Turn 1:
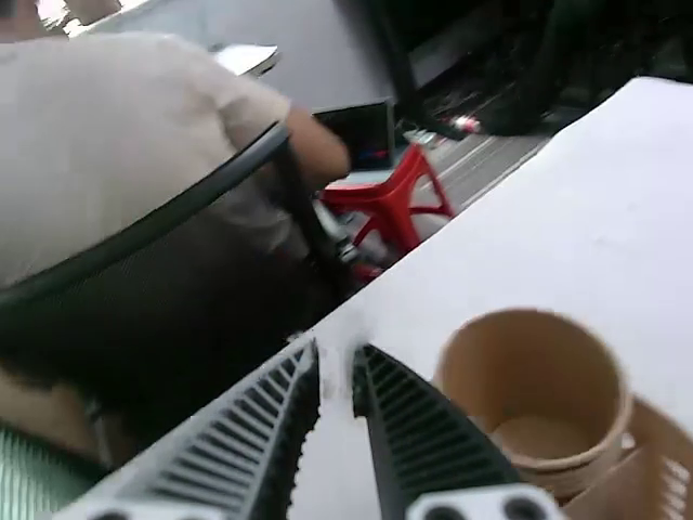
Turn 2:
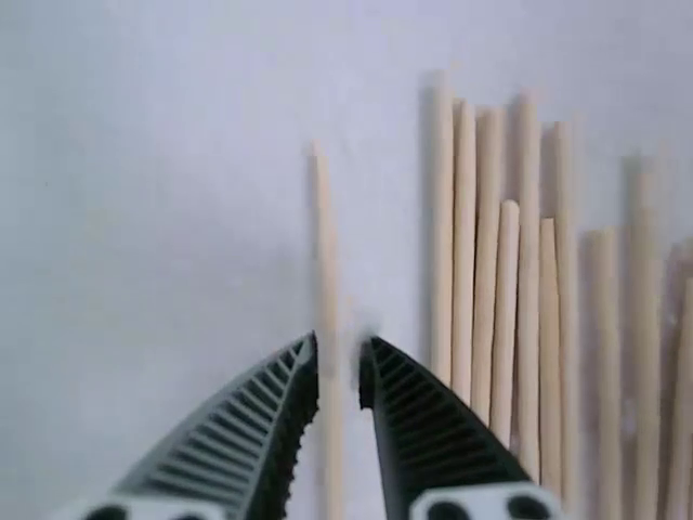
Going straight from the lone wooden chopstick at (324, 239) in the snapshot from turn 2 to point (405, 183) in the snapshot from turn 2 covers 1.1 inches.
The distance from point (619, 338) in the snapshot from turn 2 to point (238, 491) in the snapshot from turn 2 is 4.5 inches.
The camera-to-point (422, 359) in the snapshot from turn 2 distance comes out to 5.7 inches.
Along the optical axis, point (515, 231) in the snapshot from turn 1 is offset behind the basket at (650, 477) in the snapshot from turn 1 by 12.6 inches.
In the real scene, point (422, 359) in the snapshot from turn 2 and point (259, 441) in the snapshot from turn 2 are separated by 2.6 inches, point to point.
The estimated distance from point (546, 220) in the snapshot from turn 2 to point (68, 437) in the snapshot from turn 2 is 6.3 inches.
